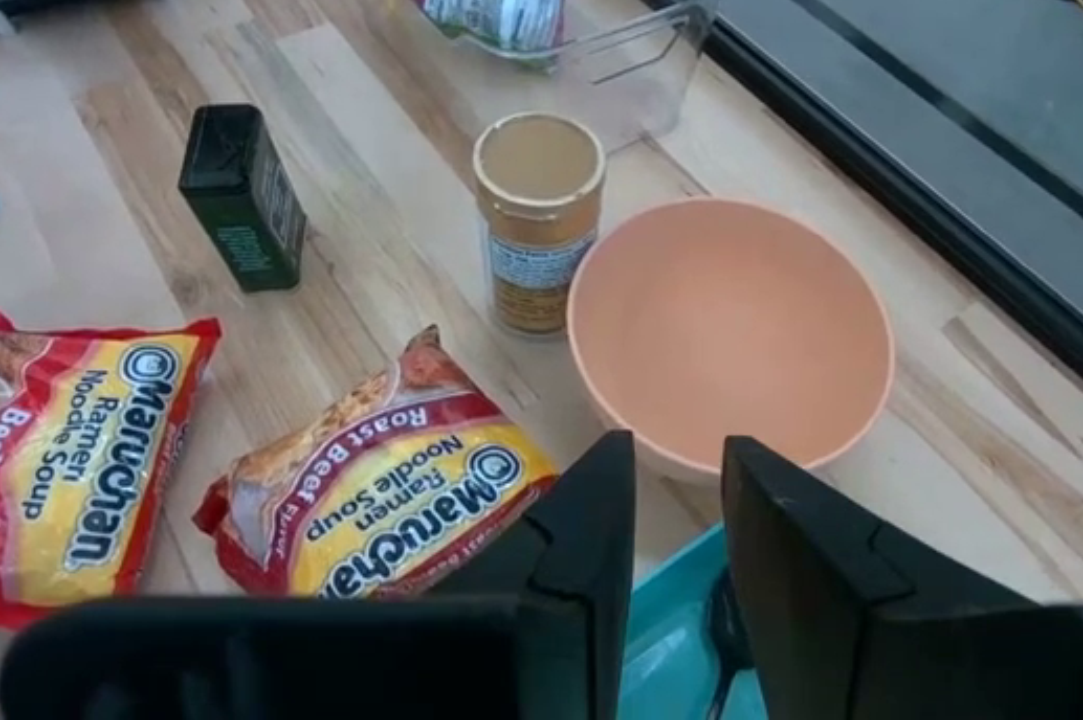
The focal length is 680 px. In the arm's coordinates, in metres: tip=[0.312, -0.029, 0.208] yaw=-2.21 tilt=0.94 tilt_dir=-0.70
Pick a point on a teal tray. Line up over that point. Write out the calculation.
Teal tray: at (671, 668)
Where the gripper would land: (600, 668)
Error right in the picture: about 0.029 m
Error up in the picture: about -0.001 m
Picture right, in the arm's axes = (cos(yaw), sin(yaw)) = (cos(-2.21), sin(-2.21)) = (-0.597, -0.803)
Picture up, in the arm's axes = (-sin(yaw), cos(yaw)) = (0.803, -0.597)
Move = error right * picture right + error up * picture up = 0.029 * (-0.597, -0.803) + (-0.001) * (0.803, -0.597) = (-0.018, -0.023) m
Goal = tip + move = (0.312, -0.029) + (-0.018, -0.023) = (0.294, -0.052) m
Length of the move = sqrt((-0.018)^2 + (-0.023)^2) = 0.029 m
Lined up before the move (within 0.02 m)? 0.029 >= 0.02, so no
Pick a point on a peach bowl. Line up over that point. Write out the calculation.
Peach bowl: at (727, 321)
Where the gripper would land: (600, 668)
Error right in the picture: about 0.065 m
Error up in the picture: about 0.171 m
Picture right, in the arm's axes = (cos(yaw), sin(yaw)) = (cos(-2.21), sin(-2.21)) = (-0.597, -0.803)
Picture up, in the arm's axes = (-sin(yaw), cos(yaw)) = (0.803, -0.597)
Move = error right * picture right + error up * picture up = 0.065 * (-0.597, -0.803) + 0.171 * (0.803, -0.597) = (0.099, -0.154) m
Goal = tip + move = (0.312, -0.029) + (0.099, -0.154) = (0.411, -0.183) m
Length of the move = sqrt(0.099^2 + (-0.154)^2) = 0.183 m
Lined up before the move (within 0.02 m)? 0.183 >= 0.02, so no
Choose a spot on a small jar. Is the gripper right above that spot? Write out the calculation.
Small jar: at (541, 164)
Where the gripper would land: (600, 668)
Error right in the picture: about -0.036 m
Error up in the picture: about 0.191 m
Picture right, in the arm's axes = (cos(yaw), sin(yaw)) = (cos(-2.21), sin(-2.21)) = (-0.597, -0.803)
Picture up, in the arm's axes = (-sin(yaw), cos(yaw)) = (0.803, -0.597)
Move = error right * picture right + error up * picture up = -0.036 * (-0.597, -0.803) + 0.191 * (0.803, -0.597) = (0.175, -0.085) m
Goal = tip + move = (0.312, -0.029) + (0.175, -0.085) = (0.487, -0.114) m
Length of the move = sqrt(0.175^2 + (-0.085)^2) = 0.195 m
Lined up (within 0.02 m)? 0.195 >= 0.02, so no
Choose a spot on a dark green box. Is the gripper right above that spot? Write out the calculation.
Dark green box: at (233, 178)
Where the gripper would land: (600, 668)
Error right in the picture: about -0.179 m
Error up in the picture: about 0.190 m
Picture right, in the arm's axes = (cos(yaw), sin(yaw)) = (cos(-2.21), sin(-2.21)) = (-0.597, -0.803)
Picture up, in the arm's axes = (-sin(yaw), cos(yaw)) = (0.803, -0.597)
Move = error right * picture right + error up * picture up = -0.179 * (-0.597, -0.803) + 0.190 * (0.803, -0.597) = (0.259, 0.030) m
Goal = tip + move = (0.312, -0.029) + (0.259, 0.030) = (0.571, 0.001) m
Length of the move = sqrt(0.259^2 + 0.030^2) = 0.261 m
Lined up (within 0.02 m)? 0.261 >= 0.02, so no
